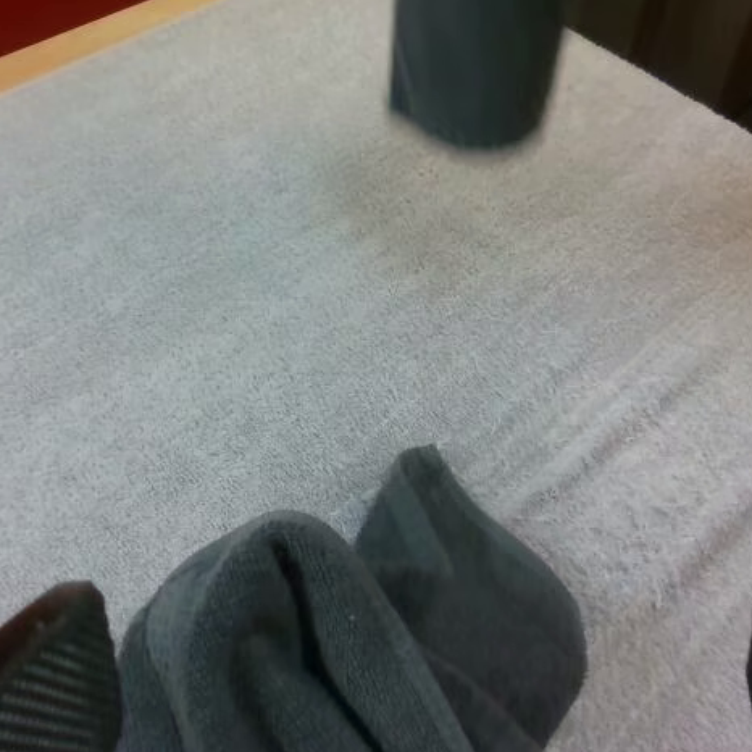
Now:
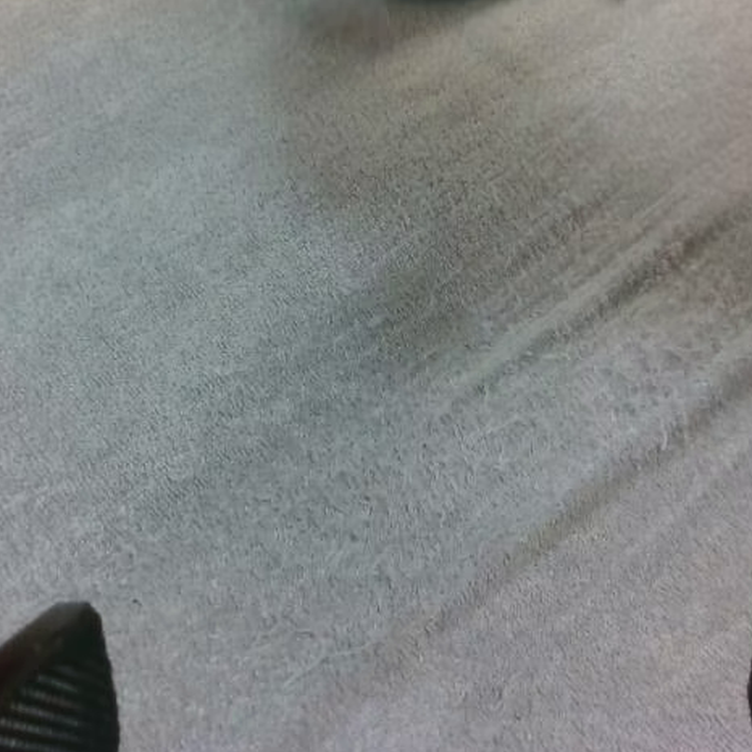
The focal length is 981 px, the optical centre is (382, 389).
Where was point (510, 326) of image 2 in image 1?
[500, 491]
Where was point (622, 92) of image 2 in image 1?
[589, 260]
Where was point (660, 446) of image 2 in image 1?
[655, 604]
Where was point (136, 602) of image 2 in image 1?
out of view
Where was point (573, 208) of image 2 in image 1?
[552, 372]
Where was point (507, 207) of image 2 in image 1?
[490, 375]
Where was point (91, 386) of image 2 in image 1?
[97, 577]
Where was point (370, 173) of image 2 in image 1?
[358, 350]
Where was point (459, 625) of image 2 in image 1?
out of view
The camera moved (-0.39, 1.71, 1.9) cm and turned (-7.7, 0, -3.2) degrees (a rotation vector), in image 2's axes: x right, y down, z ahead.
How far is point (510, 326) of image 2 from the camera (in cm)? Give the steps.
In image 1: (500, 491)
Lens distortion: small
With the camera's turn undone = (500, 491) rotated by (7.7, 0, 3.2) degrees = (497, 365)
Shift in y = 365 - 326 = 39 px
Pixels from centre = 365 - 389 = -24 px
Depth = (focal length * move down - pixels from centre * move ahead) / shift = (981 * 1.71 - (-24) * 1.9) / 39 = (1677.51 - (-45.6)) / 39 = 1723.11 / 39 = 44.2 cm
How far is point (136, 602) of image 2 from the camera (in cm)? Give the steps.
In image 1: out of view, so can't triangulate
Estimated depth: about 36.5 cm
